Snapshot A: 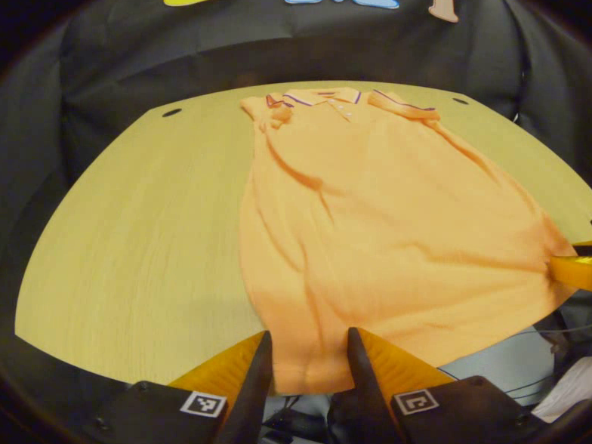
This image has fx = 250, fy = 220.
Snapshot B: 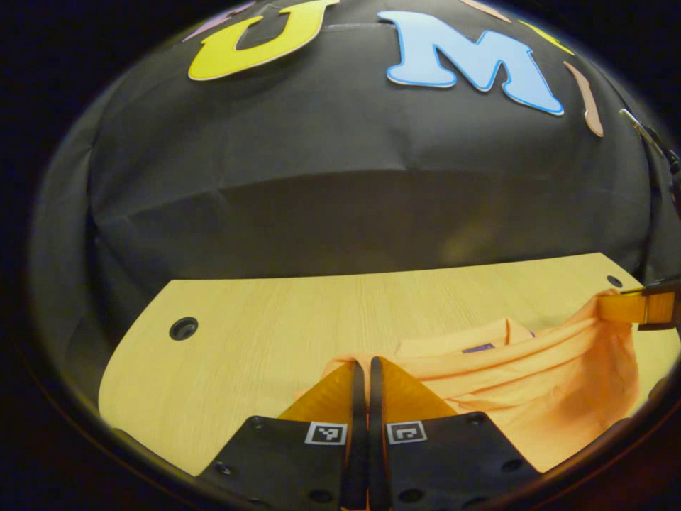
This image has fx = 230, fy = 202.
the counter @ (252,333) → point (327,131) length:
34.5 cm
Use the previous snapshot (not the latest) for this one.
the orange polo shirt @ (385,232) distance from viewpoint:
20.7 cm
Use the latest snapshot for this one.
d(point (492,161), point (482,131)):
6.2 cm
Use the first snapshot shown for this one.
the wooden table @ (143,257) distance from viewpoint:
21.2 cm
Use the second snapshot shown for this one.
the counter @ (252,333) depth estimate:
26.8 cm
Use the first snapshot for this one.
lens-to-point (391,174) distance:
26.9 cm
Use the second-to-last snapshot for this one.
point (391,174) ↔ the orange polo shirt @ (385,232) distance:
10.5 cm
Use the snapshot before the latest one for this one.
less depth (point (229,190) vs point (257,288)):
point (257,288)
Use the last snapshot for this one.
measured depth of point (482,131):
26.4 cm
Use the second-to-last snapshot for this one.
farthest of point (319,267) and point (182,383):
point (319,267)
